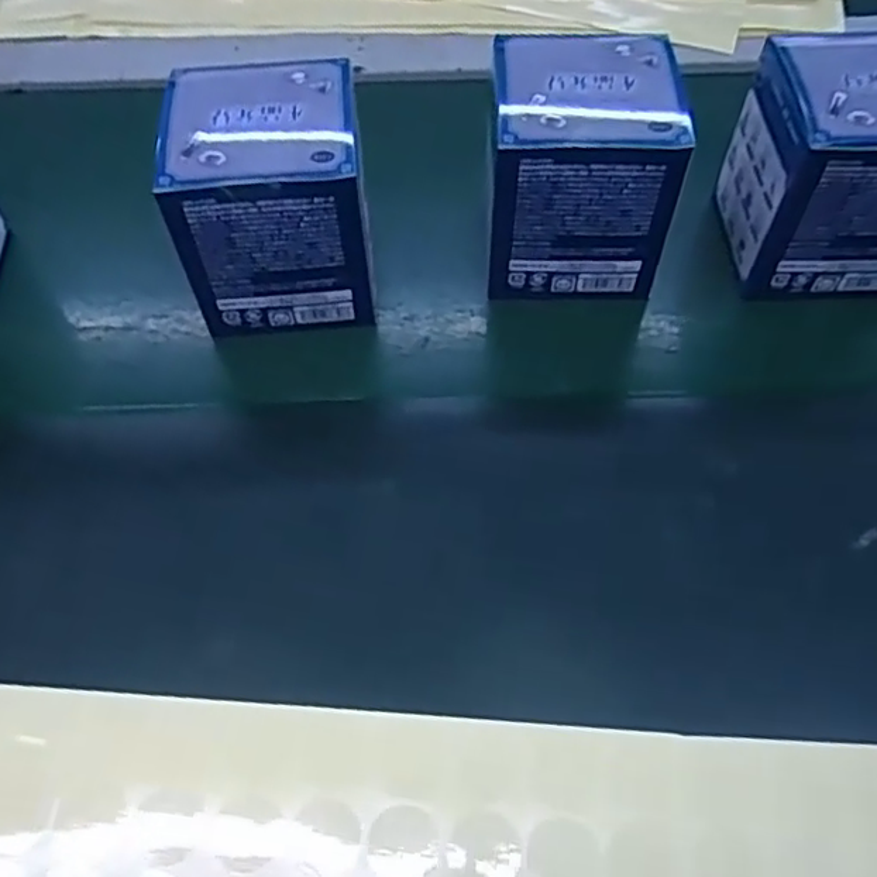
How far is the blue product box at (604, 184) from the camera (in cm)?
38.0
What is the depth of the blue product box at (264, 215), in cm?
37.5
